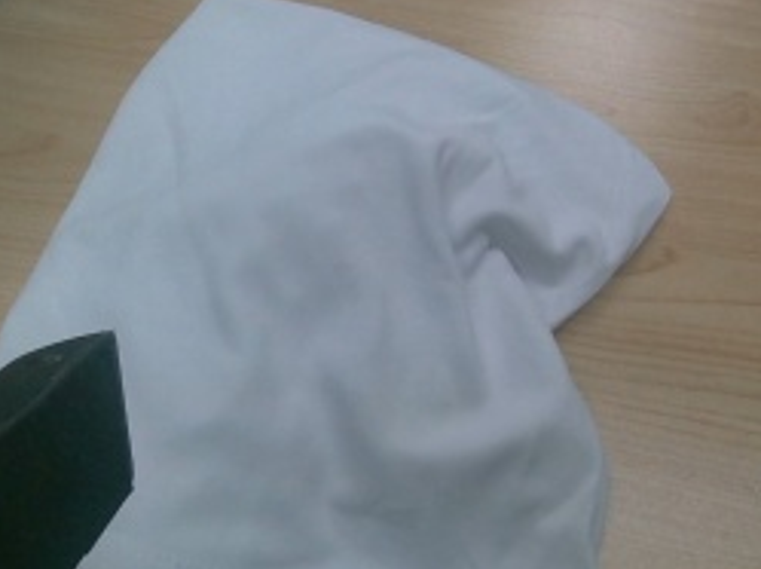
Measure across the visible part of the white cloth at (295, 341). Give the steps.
True size ≈ 14.9 cm
Edge pixels: (25, 293), (575, 392)
Apparent size = √((575 − 25)² + (392 − 293)²) = 559 px
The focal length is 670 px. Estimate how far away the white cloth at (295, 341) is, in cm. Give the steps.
Distance = focal length × true size / apparent size = 670 × 14.9 / 559 = 17.9 cm
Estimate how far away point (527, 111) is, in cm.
20.7
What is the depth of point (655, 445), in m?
0.178
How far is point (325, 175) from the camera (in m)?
0.178
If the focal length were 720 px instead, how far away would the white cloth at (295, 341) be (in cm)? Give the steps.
Distance = focal length × true size / apparent size = 720 × 14.9 / 559 = 19.2 cm
